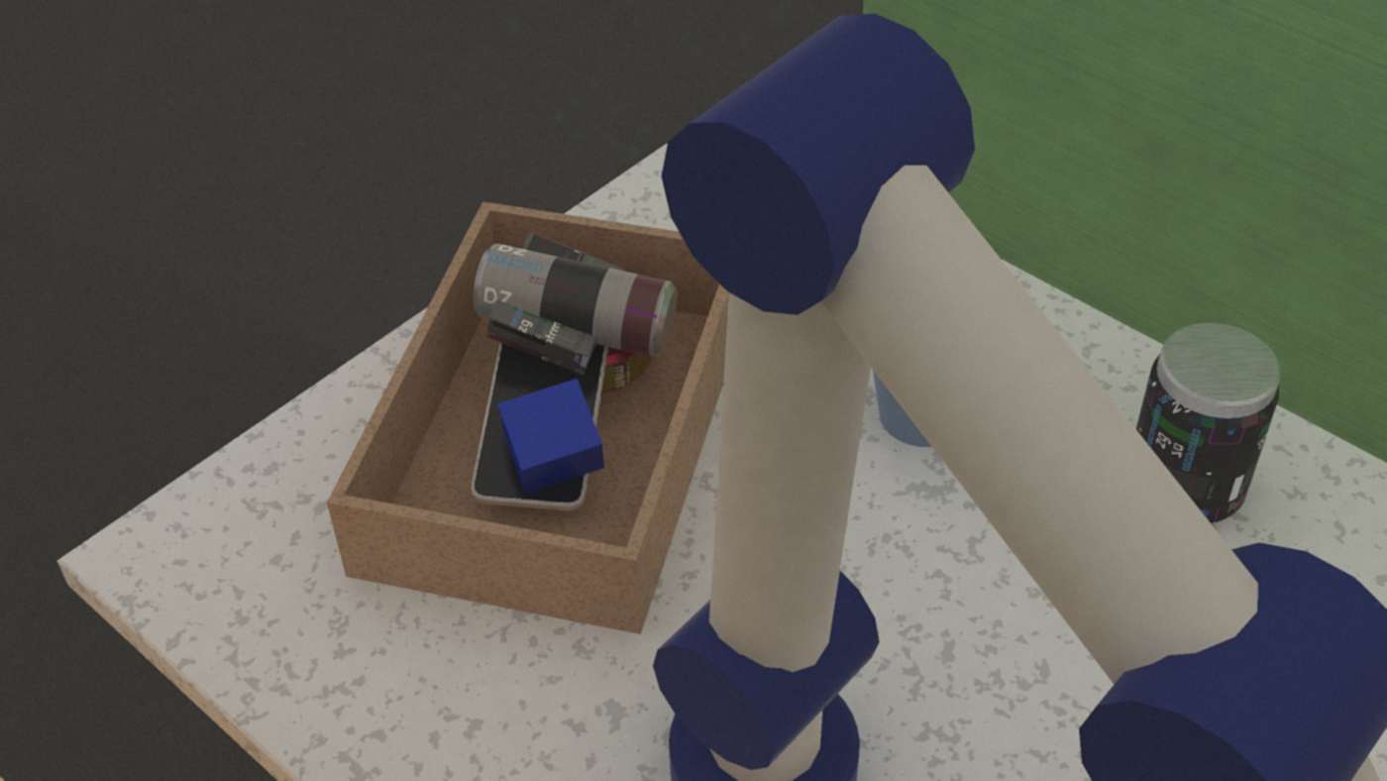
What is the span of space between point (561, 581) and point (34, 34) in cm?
255.2

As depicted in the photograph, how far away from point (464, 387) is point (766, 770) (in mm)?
409

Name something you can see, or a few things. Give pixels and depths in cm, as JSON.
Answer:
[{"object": "block", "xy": [552, 435], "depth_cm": 110.3}]

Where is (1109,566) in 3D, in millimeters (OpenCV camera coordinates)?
(148, 62, 604)

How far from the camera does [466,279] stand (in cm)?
122.7

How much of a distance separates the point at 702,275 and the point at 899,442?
192 millimetres

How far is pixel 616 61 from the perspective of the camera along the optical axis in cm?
310.3

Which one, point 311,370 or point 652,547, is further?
point 311,370

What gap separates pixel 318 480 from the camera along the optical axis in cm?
117.2

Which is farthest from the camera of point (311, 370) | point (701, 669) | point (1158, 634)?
point (311, 370)

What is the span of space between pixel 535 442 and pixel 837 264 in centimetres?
50.8

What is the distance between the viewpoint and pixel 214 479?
117.4 cm

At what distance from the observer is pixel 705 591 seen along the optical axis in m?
1.101

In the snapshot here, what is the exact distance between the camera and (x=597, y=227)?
4.068ft

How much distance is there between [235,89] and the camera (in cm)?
306.0

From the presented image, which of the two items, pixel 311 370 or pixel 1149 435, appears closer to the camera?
pixel 1149 435

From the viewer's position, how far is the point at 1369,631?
1.975ft

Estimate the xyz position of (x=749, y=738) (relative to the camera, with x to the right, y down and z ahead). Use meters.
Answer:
(0.029, 0.182, 0.891)
